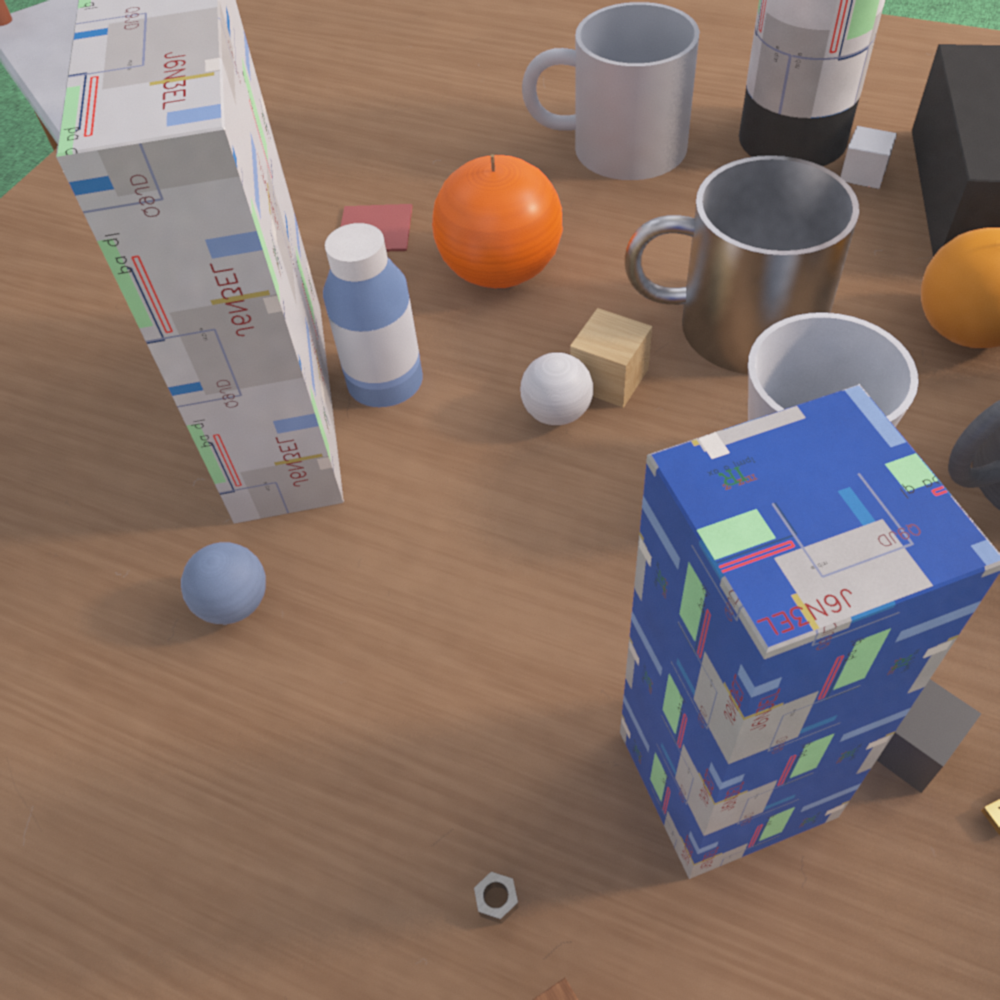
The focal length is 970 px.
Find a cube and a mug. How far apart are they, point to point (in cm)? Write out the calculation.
Cube: pixel (868, 157), depth ~ 64.2 cm
Mug: pixel (626, 98), depth ~ 63.0 cm
Difference across the image ~ 16.5 cm
Depth difference = 64.2 - 63.0 = 1.2 cm
Straight-line distance = sqrt(difference across the image**2 + depth difference**2) = sqrt(16.5**2 + 1.2**2) = 16.5 cm
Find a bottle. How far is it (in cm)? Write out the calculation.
Pixel: (371, 318)
Edges: (348, 225), (393, 404)
Apparent size = sqrt((393 - 348)**2 + (404 - 225)**2) = 185 px
Physical size ~ 10.5 cm
Depth = focal length * physical size / apparent size = 970 * 10.5 / 185 = 55.1 cm
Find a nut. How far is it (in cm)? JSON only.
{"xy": [490, 884], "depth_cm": 39.6}
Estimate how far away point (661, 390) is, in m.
0.56
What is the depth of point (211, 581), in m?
0.46
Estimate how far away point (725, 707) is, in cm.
28.3
